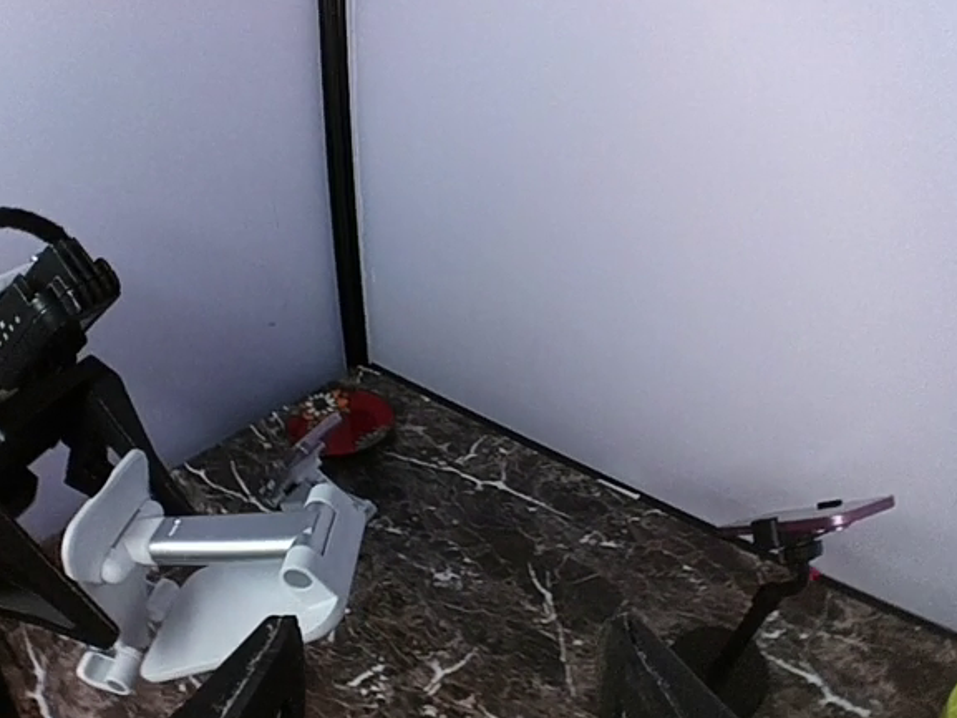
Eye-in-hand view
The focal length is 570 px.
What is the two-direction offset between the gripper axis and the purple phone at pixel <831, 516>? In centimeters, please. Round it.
right by 24 cm, down by 13 cm
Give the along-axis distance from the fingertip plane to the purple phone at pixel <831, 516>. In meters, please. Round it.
about 0.16 m
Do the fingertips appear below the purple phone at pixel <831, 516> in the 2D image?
yes
